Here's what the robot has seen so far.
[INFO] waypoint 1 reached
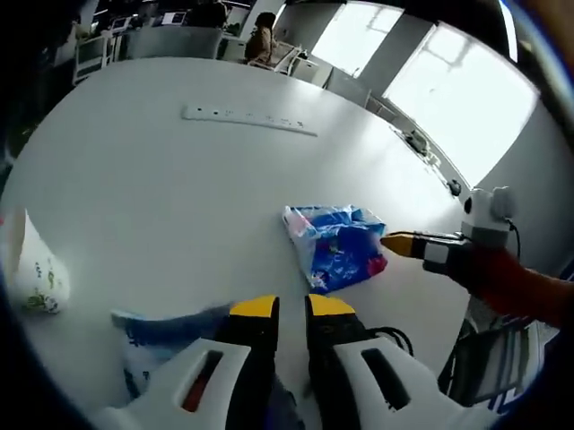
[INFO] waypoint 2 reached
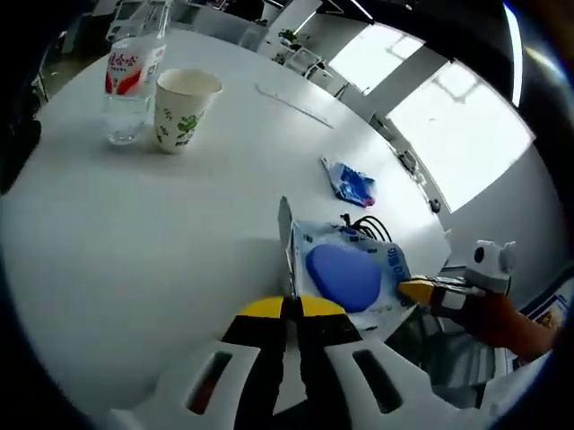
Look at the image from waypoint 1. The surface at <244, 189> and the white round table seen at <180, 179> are 81 millimetres apart.
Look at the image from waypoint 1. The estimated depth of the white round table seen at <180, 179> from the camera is 188 millimetres.
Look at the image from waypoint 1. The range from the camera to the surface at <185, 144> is 222 millimetres.
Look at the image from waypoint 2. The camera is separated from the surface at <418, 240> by 562 millimetres.
